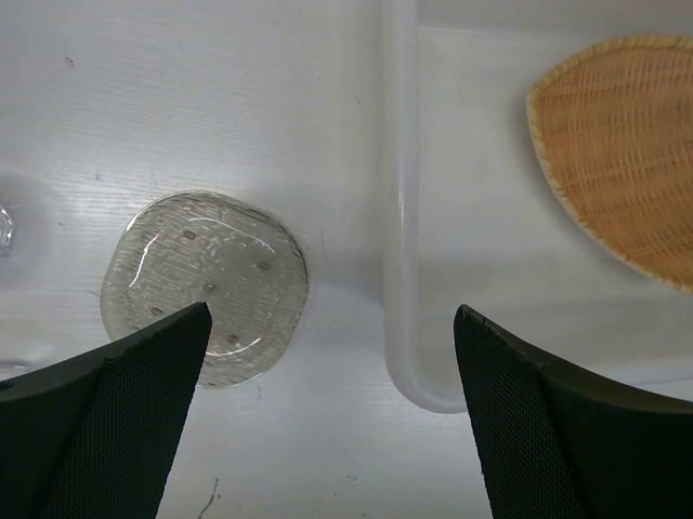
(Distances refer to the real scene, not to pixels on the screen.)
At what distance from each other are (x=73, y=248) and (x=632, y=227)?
0.469 metres

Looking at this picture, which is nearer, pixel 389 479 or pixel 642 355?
pixel 642 355

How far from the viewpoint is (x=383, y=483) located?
0.390 metres

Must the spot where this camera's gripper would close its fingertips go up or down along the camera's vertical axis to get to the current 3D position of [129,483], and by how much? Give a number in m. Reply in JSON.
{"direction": "down", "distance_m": 0.033}

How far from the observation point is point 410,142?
0.234 m

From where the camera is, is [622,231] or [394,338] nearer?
[394,338]

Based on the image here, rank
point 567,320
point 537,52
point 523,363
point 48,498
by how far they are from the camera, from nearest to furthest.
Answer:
point 48,498 → point 523,363 → point 537,52 → point 567,320

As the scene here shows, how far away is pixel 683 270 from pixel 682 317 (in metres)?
0.110

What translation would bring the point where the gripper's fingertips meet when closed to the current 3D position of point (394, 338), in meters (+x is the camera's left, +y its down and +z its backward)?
(-0.034, 0.027, -0.098)

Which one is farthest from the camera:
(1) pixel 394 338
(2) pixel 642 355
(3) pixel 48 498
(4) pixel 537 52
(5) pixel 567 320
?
(5) pixel 567 320

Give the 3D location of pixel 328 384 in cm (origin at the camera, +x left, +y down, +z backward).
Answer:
(1.5, 10.4, -36.7)

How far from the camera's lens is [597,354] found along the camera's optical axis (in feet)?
1.401

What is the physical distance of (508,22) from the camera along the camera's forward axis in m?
0.360

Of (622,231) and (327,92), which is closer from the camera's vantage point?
(327,92)

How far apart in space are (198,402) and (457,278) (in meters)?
0.245

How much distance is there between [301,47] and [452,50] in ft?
0.417

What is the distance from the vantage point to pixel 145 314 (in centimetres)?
32.9

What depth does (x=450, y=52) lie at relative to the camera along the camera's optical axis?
0.356 metres

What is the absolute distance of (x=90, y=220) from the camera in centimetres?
31.3

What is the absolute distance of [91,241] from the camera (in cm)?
31.5

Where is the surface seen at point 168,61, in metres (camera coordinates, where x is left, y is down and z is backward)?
(0.132, -0.150, -0.312)

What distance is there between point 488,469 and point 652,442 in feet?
0.225

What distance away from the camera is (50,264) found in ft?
1.019

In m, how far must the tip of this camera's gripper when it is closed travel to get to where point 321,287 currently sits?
0.207

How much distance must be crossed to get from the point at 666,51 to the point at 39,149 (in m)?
0.518

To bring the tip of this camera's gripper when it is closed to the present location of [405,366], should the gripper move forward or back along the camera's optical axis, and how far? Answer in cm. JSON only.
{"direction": "forward", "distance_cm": 9.8}

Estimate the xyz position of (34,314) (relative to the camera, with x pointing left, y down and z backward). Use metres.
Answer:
(0.232, 0.038, -0.312)
